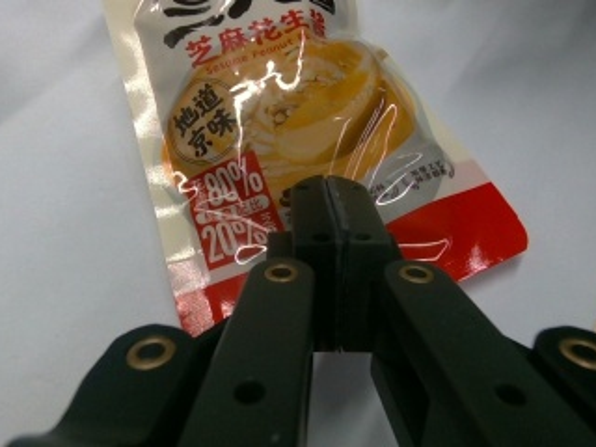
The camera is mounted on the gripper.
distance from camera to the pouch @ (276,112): 4.3 in
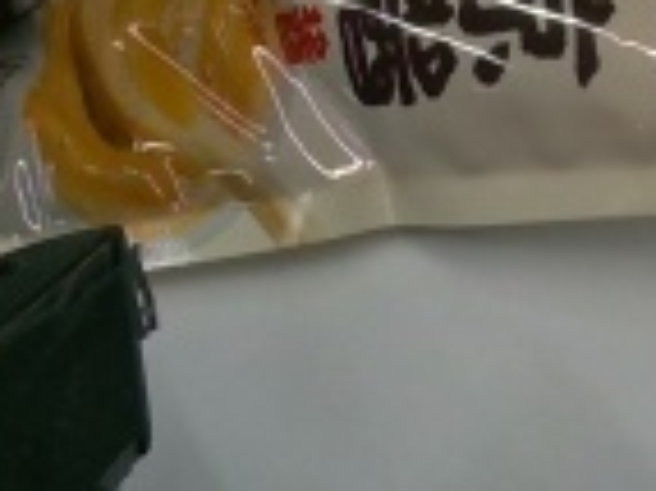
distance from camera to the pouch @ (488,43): 5.2 in
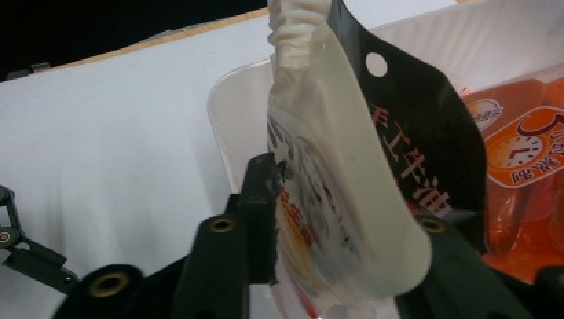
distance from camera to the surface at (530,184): 5.6 in
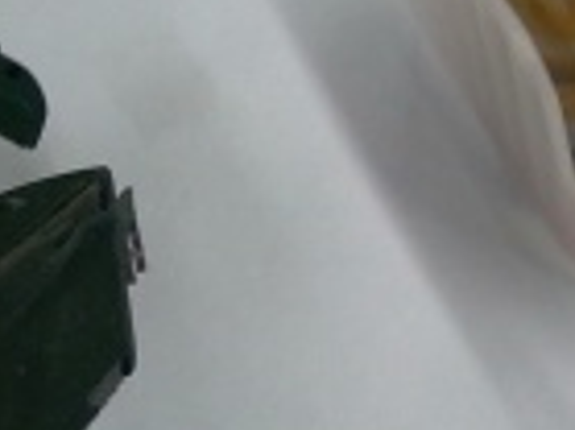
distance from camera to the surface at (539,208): 8.9 in
